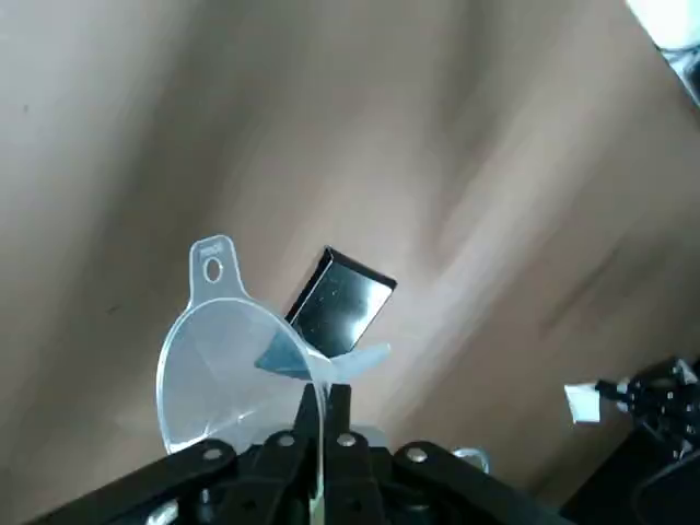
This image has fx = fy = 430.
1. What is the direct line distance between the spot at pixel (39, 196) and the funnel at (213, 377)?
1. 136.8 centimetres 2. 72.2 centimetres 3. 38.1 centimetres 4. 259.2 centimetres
3
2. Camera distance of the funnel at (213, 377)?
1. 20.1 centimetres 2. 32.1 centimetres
1
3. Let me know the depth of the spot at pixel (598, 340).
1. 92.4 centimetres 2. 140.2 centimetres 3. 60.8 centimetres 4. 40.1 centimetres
1
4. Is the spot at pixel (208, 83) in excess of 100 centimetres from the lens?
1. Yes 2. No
2
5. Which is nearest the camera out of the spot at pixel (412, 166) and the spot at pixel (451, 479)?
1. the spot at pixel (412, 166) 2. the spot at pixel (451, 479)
2
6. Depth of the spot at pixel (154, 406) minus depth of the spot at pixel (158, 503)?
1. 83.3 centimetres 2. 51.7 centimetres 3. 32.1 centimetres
2
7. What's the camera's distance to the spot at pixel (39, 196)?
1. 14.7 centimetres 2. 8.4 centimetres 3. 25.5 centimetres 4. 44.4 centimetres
4
